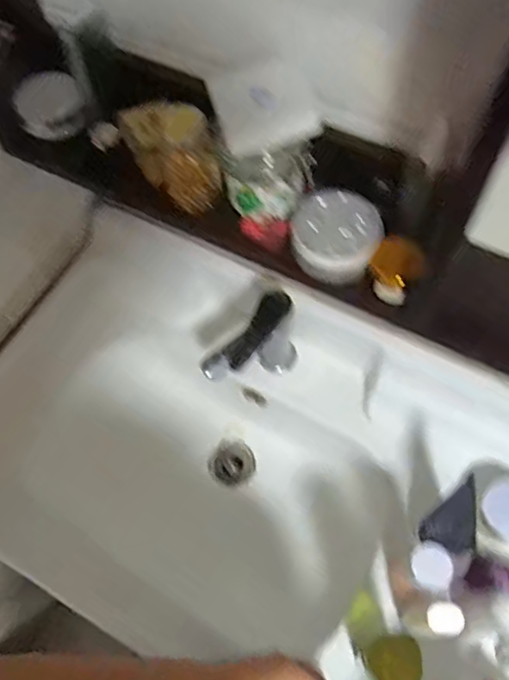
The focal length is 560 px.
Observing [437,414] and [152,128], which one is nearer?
[152,128]

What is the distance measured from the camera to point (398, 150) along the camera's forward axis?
441 mm

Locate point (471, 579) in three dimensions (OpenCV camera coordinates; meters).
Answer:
(0.255, 0.282, 0.656)

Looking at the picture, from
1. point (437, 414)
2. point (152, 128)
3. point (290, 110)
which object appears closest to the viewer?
point (290, 110)

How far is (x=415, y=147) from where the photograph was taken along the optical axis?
0.43 metres

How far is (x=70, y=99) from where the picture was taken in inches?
21.43

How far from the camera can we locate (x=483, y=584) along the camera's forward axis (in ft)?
2.12

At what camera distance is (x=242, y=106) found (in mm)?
438

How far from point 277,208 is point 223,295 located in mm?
341

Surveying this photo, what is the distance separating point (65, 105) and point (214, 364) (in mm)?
320

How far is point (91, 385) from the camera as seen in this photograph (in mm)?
829

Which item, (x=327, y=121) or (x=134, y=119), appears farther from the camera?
(x=134, y=119)

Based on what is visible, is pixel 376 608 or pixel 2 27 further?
pixel 376 608

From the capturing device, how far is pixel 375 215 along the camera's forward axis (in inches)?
18.79

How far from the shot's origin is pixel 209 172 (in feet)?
1.63

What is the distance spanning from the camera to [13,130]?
23.03 inches

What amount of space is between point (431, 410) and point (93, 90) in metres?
0.54

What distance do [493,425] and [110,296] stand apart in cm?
55.3

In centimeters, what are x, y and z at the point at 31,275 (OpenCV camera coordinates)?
(-30.5, -8.8, 76.9)

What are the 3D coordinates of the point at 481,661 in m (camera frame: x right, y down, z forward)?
(0.244, 0.346, 0.600)

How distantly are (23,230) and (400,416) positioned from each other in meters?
0.54

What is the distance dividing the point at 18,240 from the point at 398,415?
541 mm

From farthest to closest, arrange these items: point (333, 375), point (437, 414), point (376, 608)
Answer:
point (333, 375) → point (437, 414) → point (376, 608)
